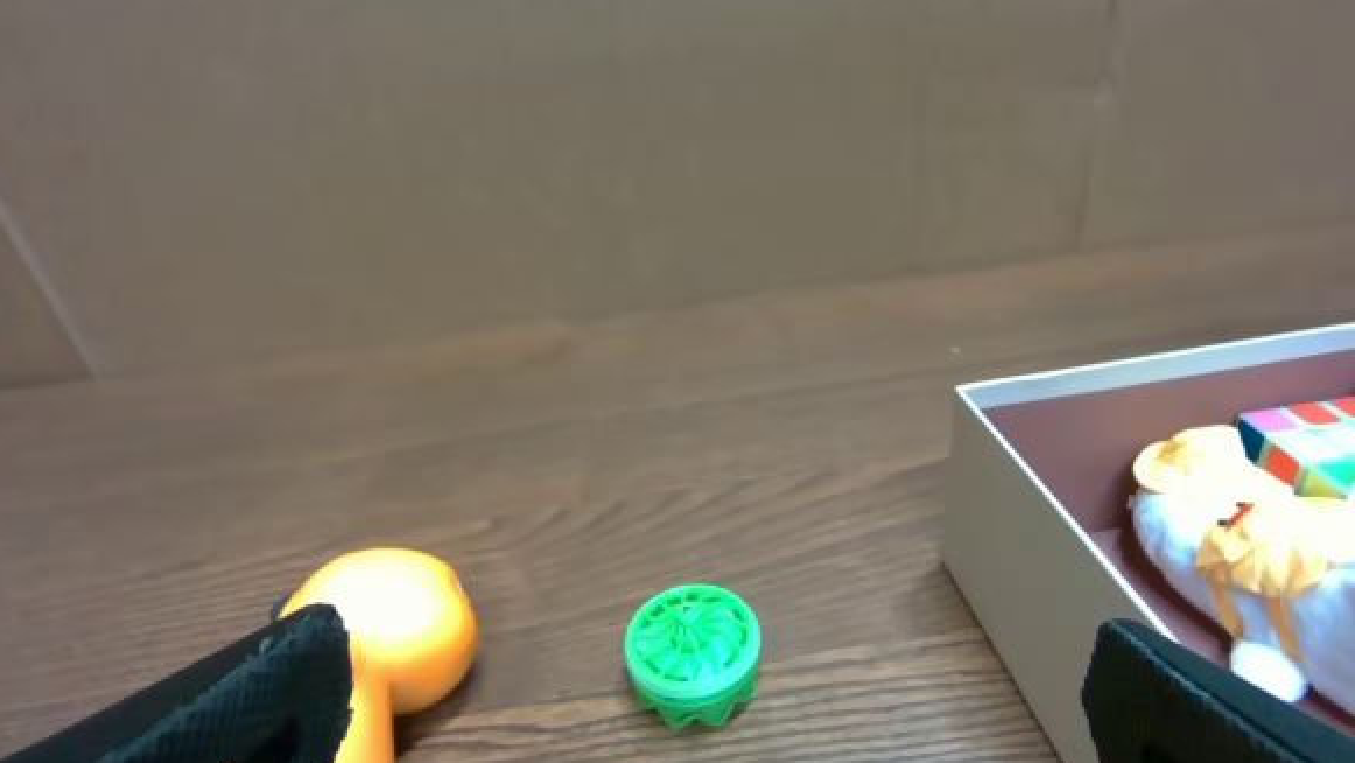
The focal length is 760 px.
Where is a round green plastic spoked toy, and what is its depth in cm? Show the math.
Position in the image: (691, 631)
Endpoints: (692, 584), (692, 722)
Size in pixels = 722 − 584 = 138 px
True size ≈ 5.3 cm
Depth = focal length × true size ÷ size in pixels = 760 × 5.3 ÷ 138 = 29.2 cm
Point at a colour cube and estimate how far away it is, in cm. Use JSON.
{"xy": [1314, 442], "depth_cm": 30.1}
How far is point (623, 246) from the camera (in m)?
0.59
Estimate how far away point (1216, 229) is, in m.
0.65
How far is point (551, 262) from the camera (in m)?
0.59
